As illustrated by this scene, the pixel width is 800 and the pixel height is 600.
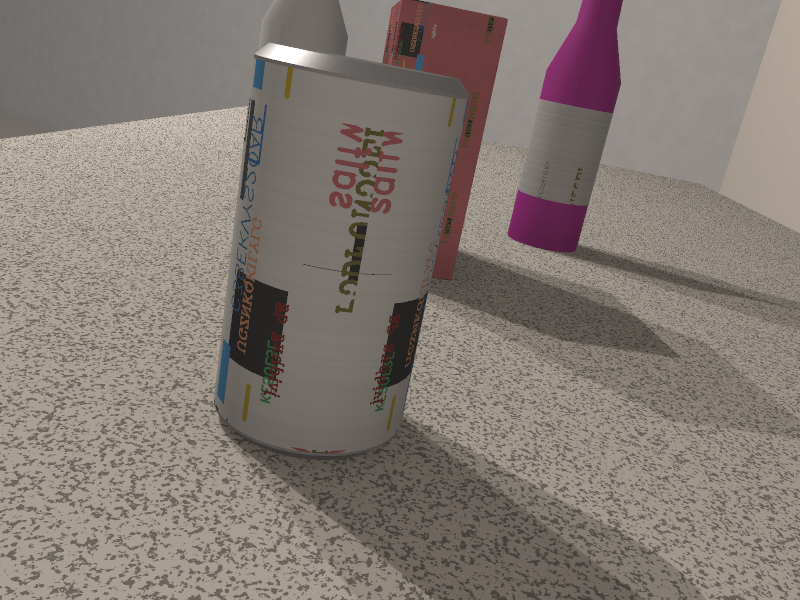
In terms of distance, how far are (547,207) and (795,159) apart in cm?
79.9

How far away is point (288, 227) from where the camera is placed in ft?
0.68

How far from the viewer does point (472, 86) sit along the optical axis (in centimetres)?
41.9

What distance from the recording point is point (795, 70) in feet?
4.08

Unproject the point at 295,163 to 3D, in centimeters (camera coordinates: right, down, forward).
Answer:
(-2.9, -3.8, 20.1)

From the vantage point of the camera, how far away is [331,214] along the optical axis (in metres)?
0.20

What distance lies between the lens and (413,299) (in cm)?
22.5

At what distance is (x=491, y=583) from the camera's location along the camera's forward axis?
19.1 centimetres

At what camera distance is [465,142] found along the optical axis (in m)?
0.43

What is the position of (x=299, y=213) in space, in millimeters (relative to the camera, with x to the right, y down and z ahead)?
(-28, -24, 204)

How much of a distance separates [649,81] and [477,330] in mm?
2643

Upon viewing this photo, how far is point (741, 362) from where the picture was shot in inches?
16.13

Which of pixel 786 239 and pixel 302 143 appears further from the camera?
pixel 786 239

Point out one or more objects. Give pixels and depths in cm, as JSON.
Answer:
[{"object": "can", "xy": [333, 248], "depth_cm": 20.6}]

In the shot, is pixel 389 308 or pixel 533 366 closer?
pixel 389 308

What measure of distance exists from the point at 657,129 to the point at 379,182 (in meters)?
2.79

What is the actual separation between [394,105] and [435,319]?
199 mm

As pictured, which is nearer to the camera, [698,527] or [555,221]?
[698,527]
